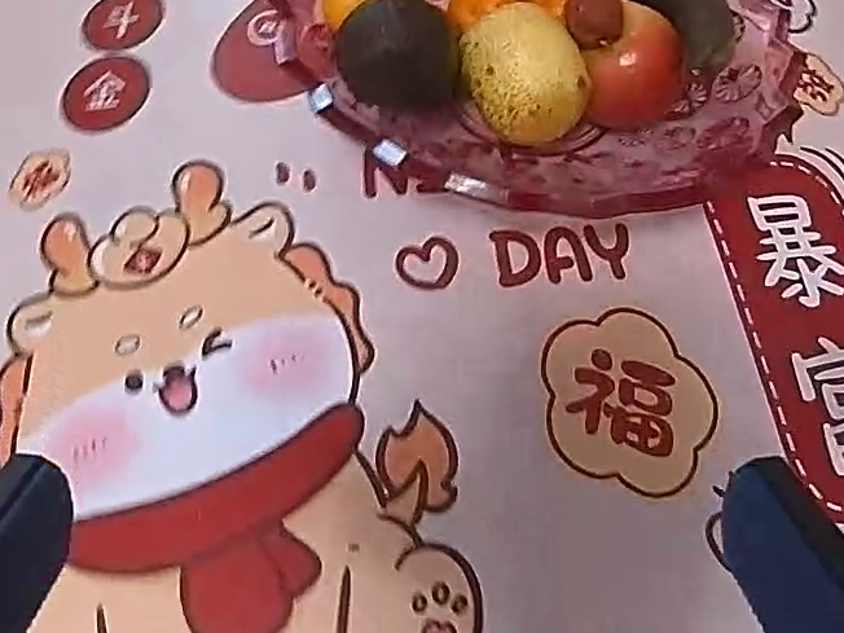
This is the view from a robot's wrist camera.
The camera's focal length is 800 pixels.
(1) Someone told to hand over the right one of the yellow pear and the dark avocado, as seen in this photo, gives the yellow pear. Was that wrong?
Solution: No.
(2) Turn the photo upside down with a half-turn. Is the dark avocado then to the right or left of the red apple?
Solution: Right.
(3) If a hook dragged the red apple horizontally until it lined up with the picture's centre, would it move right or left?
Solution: Left.
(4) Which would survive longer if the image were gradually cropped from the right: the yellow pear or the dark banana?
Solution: The yellow pear.
